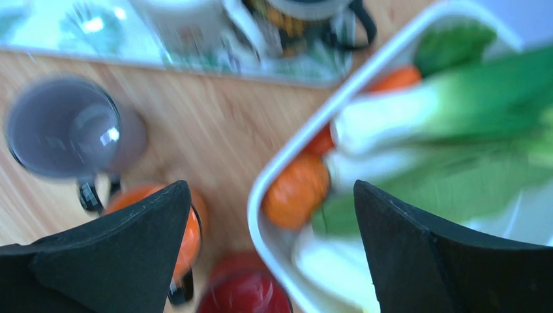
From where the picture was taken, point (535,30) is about 346 mm away.
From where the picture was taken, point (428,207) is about 266 mm away.
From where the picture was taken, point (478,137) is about 284 mm away.
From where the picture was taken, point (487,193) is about 271 mm away.
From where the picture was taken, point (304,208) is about 267 mm away.
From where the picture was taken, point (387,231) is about 81 mm away.
